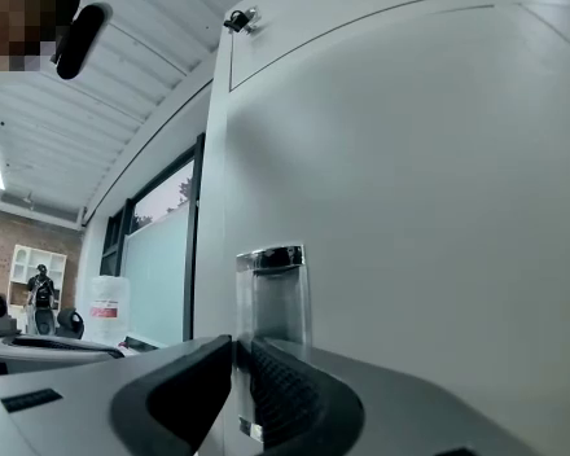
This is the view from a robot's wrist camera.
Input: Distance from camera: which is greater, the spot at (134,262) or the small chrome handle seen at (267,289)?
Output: The spot at (134,262), by depth.
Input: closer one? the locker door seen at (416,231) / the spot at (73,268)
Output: It's the locker door seen at (416,231).
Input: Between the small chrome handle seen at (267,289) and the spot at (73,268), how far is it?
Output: approx 178.8 inches
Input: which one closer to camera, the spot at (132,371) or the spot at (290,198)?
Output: The spot at (132,371) is closer.
